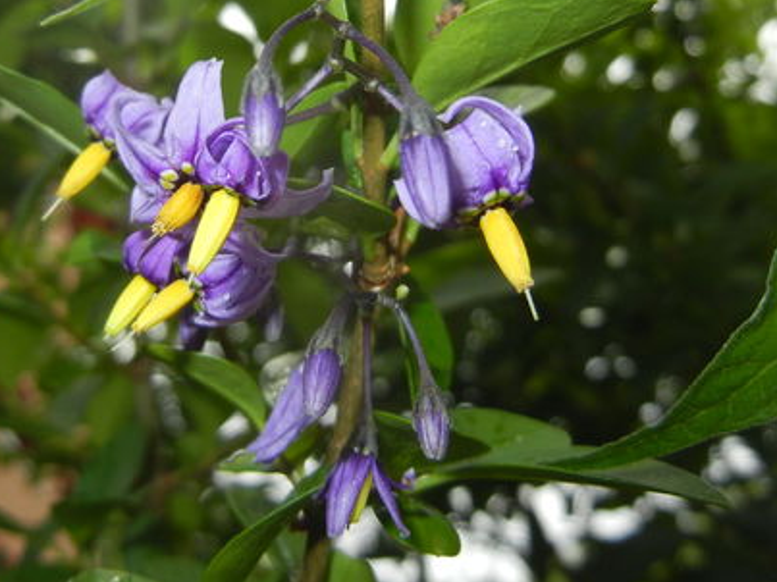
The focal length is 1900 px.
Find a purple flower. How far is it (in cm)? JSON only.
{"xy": [465, 162], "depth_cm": 15.6}
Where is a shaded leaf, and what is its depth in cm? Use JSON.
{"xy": [521, 33], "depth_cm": 15.4}
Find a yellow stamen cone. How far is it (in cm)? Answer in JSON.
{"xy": [509, 251], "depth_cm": 15.2}
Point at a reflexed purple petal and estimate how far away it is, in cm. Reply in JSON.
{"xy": [193, 112], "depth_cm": 15.6}
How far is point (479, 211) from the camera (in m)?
0.16
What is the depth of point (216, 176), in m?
0.15
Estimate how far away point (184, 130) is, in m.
0.16
